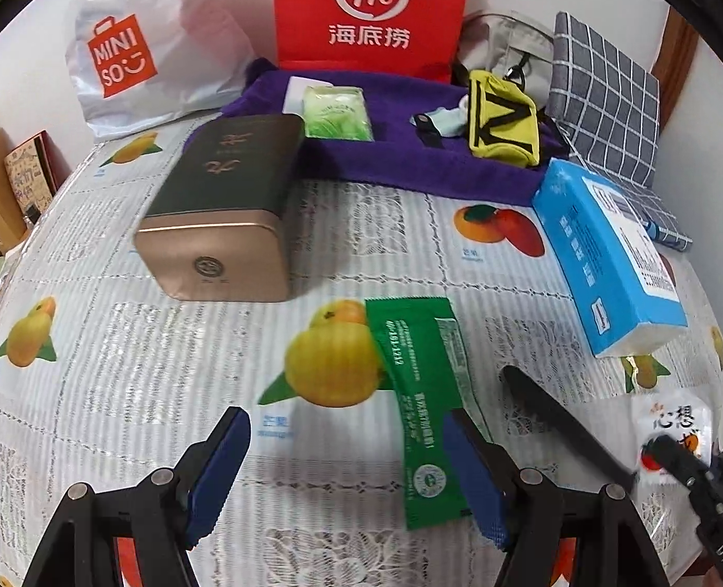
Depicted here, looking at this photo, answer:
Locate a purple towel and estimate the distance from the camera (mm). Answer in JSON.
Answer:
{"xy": [392, 145], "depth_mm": 226}

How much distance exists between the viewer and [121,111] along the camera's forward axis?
265mm

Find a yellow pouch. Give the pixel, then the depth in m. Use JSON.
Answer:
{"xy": [502, 118], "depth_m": 0.254}

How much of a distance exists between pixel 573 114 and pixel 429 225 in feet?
0.979

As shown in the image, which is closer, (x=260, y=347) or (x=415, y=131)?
(x=260, y=347)

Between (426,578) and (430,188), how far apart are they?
10.21 inches

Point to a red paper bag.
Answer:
(370, 20)

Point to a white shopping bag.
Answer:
[143,57]

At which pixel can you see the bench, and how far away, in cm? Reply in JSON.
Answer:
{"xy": [195, 341], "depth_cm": 16.1}

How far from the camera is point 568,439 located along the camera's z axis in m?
0.141

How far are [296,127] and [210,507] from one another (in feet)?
0.683

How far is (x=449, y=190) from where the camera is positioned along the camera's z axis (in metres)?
0.245

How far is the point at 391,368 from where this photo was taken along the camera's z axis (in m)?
0.158

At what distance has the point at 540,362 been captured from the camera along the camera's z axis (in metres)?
0.174

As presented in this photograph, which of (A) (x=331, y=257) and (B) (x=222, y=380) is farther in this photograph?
(A) (x=331, y=257)

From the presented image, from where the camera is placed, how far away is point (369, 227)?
0.725 feet

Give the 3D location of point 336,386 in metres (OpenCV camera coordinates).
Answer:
(-0.012, 0.046, 0.155)

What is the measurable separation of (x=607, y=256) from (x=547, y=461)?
0.443 ft

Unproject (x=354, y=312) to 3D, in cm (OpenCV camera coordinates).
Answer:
(-0.4, 1.1, 18.1)

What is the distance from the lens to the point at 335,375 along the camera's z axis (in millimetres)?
159

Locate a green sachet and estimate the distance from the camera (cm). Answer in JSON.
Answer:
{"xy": [421, 409], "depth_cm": 14.7}

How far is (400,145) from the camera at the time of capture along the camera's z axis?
0.742 ft

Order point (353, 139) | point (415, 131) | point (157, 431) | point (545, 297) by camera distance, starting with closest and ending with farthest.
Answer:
point (157, 431) < point (545, 297) < point (353, 139) < point (415, 131)
